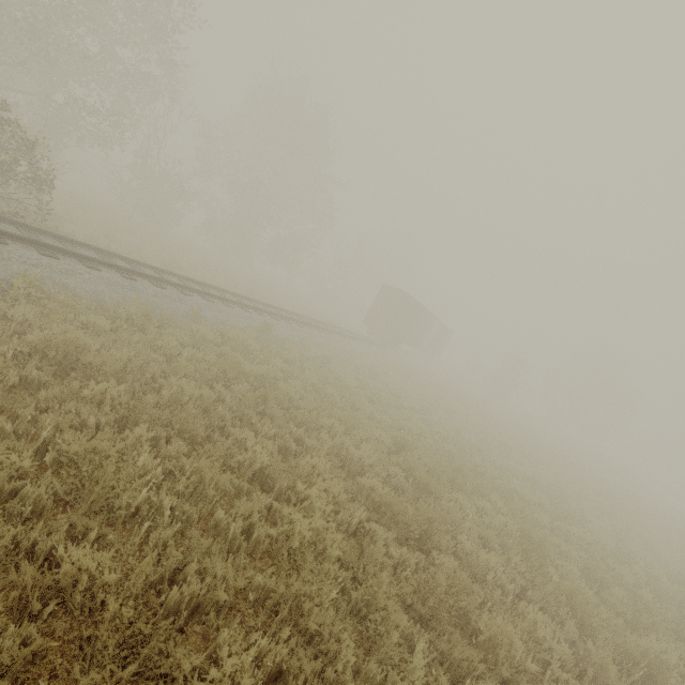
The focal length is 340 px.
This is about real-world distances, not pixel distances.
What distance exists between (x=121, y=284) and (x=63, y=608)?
880 centimetres

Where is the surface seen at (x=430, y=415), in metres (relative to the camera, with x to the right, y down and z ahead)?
(3.86, 3.20, 14.97)

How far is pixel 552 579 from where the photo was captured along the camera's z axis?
23.2 ft

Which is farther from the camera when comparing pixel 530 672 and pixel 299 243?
pixel 299 243

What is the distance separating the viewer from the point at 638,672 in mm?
5375

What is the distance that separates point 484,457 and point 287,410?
8.75 m

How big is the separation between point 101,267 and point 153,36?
15.0 meters

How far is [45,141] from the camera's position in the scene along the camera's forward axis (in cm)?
1067

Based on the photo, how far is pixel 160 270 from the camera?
12.9m

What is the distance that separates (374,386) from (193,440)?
10.5 metres

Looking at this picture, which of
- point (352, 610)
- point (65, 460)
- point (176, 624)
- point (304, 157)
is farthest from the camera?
point (304, 157)

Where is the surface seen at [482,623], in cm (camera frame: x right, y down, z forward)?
(179, 360, 439)

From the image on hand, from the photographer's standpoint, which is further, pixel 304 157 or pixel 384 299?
pixel 304 157

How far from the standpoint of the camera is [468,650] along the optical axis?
423cm

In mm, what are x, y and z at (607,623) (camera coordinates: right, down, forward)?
(5036, 5342, 6512)

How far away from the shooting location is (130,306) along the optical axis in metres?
9.08

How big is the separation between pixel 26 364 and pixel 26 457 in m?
2.55

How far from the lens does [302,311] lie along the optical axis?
2592 cm

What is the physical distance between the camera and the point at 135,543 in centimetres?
352

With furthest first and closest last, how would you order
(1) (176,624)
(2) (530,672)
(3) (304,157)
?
(3) (304,157) → (2) (530,672) → (1) (176,624)

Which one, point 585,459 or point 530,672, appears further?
point 585,459
